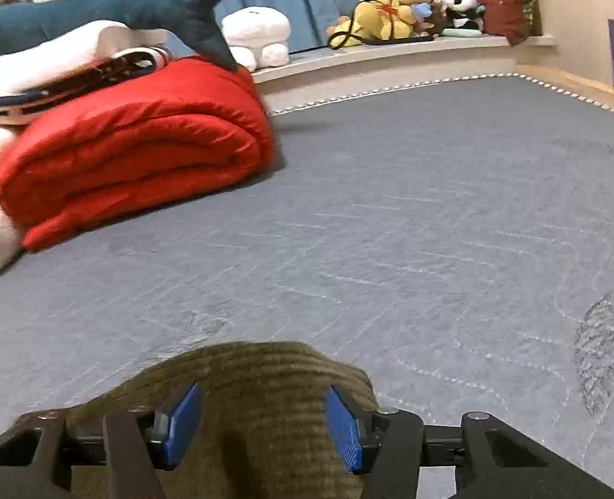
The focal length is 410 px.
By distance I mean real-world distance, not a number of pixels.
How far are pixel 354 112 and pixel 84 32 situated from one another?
712 mm

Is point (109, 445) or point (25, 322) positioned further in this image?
point (25, 322)

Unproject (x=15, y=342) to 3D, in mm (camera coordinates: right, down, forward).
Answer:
(-431, 129, 484)

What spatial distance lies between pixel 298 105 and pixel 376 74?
27.2 centimetres

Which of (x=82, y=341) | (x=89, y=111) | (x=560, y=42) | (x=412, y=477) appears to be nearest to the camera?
(x=412, y=477)

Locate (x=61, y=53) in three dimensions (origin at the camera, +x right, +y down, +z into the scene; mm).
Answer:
(-505, -439, 689)

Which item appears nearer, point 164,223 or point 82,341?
point 82,341

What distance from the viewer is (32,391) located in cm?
38.1

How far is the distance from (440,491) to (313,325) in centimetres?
21.4

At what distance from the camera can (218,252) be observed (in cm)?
56.8

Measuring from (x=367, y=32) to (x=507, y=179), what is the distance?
101.9cm

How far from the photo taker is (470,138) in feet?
2.43

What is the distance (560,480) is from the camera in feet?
0.18

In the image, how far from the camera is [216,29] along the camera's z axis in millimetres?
802

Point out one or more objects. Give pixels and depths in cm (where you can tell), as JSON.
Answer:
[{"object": "pants", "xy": [257, 366]}, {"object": "plush shark", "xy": [93, 16], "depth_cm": 75.1}]

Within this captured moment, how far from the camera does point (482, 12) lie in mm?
1205

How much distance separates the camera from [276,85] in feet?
3.97

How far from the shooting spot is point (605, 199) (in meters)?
0.46
